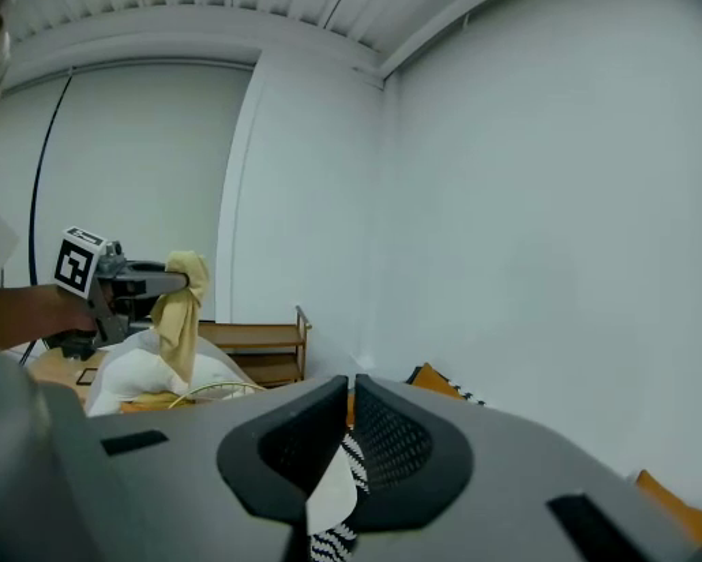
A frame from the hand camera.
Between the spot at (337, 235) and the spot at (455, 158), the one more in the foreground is the spot at (455, 158).
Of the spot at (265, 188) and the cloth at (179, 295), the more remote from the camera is the spot at (265, 188).
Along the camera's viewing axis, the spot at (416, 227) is 45.8 inches out.
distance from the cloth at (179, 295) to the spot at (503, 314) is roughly 38.8 inches
